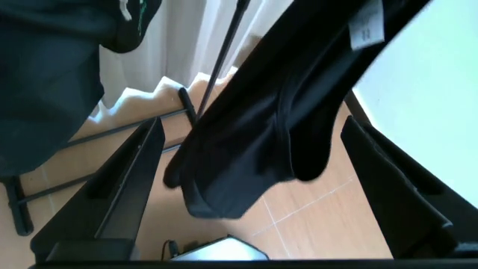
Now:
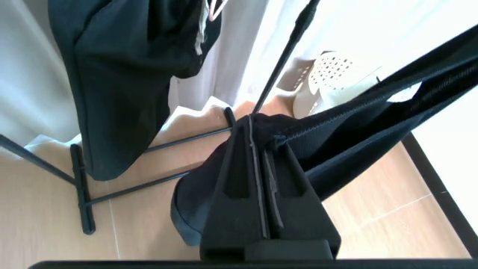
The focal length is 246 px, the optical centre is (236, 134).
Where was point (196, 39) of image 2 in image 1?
[120, 0]
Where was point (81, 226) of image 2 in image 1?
[15, 227]
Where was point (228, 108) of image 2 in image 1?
[183, 89]
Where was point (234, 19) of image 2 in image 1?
out of view
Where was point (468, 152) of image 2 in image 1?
[410, 125]
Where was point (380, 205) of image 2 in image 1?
[335, 180]
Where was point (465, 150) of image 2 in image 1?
[407, 124]
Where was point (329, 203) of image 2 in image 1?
hidden
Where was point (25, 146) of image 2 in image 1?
out of view
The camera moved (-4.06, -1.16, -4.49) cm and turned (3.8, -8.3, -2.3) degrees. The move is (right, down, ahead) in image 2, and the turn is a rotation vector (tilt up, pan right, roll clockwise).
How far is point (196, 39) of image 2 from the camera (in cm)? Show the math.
In image 1: (120, 0)
Lens distortion: small
With the camera's turn undone = (120, 0) rotated by (-3.8, 8.3, 2.3) degrees = (169, 23)
Shift in x = 169 - 196 = -27 px
Pixels from centre = 169 - 236 = -67 px
Depth = (focal length * move right - pixels from centre * move ahead) / shift = (246 * (-4.06) - (-67) * (-4.49)) / (-27) = (-998.76 - 300.83) / (-27) = -1299.59 / (-27) = 48.1 cm
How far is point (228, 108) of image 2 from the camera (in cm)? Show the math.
In image 1: (183, 89)
Lens distortion: small
With the camera's turn undone = (183, 89) rotated by (-3.8, 8.3, 2.3) degrees = (221, 105)
Shift in x = 221 - 228 = -7 px, too small to triangulate
Depth by eye: about 137.1 cm
